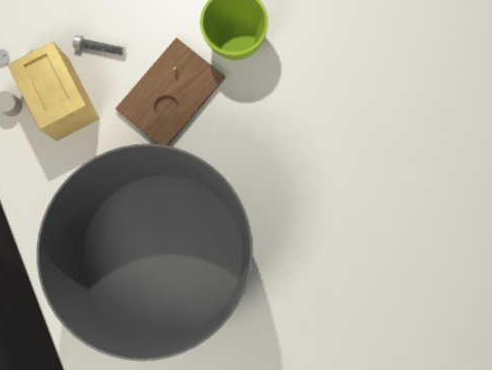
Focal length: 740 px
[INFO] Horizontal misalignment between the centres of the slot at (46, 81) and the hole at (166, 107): 13.7 cm
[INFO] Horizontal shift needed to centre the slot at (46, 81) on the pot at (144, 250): 24.4 cm
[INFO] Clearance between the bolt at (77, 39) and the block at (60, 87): 1.4 cm
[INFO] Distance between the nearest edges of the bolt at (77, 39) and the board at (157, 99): 3.7 cm
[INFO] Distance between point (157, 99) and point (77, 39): 12.9 cm
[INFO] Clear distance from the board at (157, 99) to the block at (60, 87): 2.4 cm
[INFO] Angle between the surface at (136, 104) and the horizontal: 0°
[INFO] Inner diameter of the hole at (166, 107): 3.2 cm
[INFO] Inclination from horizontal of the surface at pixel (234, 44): 0°
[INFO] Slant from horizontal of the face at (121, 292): 0°
